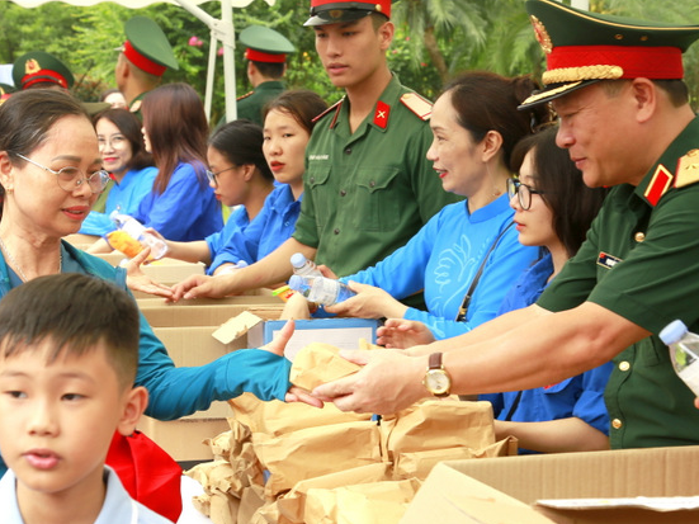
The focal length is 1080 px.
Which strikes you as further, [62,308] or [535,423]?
[535,423]

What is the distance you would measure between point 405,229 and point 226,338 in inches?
33.2

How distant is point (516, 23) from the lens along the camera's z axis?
23.8 meters

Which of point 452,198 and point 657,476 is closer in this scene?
point 657,476

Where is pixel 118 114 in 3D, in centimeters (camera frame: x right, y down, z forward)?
(-133, -85, 620)

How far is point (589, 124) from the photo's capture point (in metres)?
2.41

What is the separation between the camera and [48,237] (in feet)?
7.67

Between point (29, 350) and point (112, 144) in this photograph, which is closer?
point (29, 350)

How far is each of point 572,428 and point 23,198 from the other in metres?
1.40

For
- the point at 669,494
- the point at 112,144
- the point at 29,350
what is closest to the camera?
the point at 29,350

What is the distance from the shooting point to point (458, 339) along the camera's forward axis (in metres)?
2.83

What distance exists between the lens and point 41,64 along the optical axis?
8121 mm

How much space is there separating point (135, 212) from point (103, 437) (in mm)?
4501

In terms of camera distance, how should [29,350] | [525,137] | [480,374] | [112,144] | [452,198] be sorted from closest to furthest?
[29,350], [480,374], [525,137], [452,198], [112,144]

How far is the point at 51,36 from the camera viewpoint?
2595cm

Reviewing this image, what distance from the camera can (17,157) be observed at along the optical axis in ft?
7.75

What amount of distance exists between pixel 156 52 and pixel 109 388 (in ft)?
18.6

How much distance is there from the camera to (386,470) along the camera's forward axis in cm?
244

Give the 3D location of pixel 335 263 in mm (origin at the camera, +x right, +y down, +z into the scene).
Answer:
(-52, 5, 4043)

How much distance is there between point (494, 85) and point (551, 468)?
1.68 m

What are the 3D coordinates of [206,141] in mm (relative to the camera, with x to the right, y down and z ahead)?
(-795, -668, 5969)

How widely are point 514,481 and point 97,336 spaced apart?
82 centimetres

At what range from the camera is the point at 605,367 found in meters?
2.73
